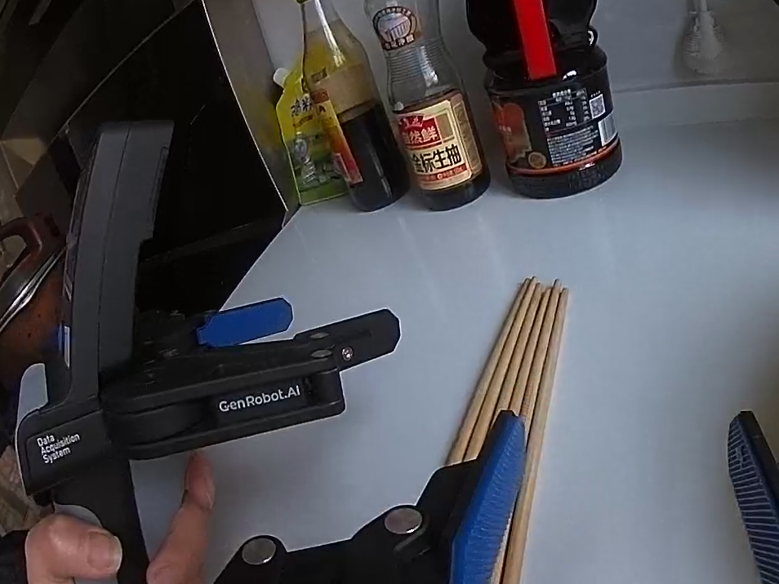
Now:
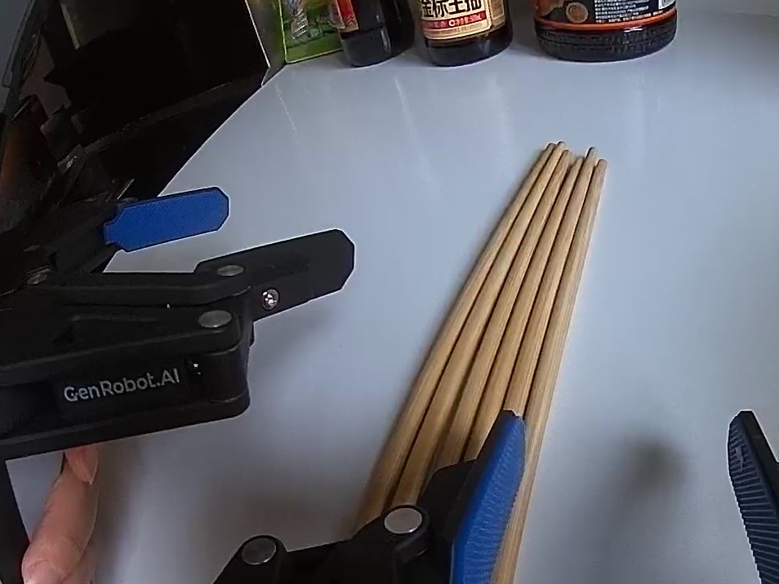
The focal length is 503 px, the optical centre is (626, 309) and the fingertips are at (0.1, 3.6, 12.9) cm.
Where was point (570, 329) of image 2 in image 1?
[549, 415]
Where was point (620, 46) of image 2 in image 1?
[577, 181]
